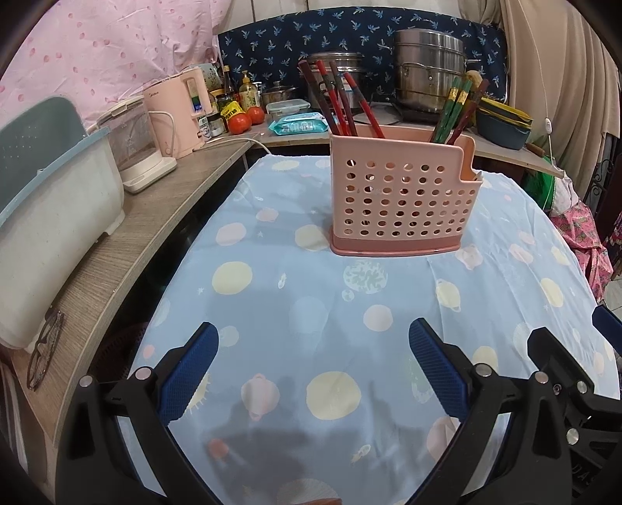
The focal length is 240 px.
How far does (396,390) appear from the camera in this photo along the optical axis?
0.577 ft

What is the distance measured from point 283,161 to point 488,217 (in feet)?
1.469

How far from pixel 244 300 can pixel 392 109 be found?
1.018m

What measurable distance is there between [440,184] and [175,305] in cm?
33.9

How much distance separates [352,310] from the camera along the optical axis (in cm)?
24.1

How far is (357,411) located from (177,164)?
638 millimetres

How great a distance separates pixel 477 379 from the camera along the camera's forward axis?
2.29 inches

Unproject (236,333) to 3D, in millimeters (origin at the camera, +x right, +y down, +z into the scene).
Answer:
(-77, 84, 229)

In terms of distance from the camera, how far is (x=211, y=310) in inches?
9.89

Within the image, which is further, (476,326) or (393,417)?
(476,326)

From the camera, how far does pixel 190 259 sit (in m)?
0.315

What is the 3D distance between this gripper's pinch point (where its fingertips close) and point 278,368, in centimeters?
10.5

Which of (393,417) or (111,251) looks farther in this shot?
(111,251)

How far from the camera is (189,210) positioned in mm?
402

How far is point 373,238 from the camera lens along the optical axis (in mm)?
278

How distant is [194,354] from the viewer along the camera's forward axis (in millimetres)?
83

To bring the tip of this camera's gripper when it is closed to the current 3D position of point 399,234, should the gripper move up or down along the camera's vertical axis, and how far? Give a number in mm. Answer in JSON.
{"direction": "up", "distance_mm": 56}

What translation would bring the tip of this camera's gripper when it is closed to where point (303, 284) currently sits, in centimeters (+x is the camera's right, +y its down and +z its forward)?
(-0.9, 0.1, 13.8)

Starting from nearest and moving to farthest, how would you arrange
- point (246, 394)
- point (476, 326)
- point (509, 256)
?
point (246, 394) → point (476, 326) → point (509, 256)

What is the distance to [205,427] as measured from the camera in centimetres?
15.7

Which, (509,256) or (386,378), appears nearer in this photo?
(386,378)

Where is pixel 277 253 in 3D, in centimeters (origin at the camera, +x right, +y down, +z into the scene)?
(-4.4, 0.2, 30.4)

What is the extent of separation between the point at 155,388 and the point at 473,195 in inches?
12.89

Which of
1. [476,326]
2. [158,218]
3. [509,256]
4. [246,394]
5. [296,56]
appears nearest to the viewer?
[246,394]

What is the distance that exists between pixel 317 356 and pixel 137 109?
29.01 inches

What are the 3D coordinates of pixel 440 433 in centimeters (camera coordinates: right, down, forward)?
(11.0, 15.5, 13.8)

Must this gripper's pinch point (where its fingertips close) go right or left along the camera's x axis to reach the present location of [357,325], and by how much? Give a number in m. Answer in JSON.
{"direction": "right", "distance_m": 0.046}
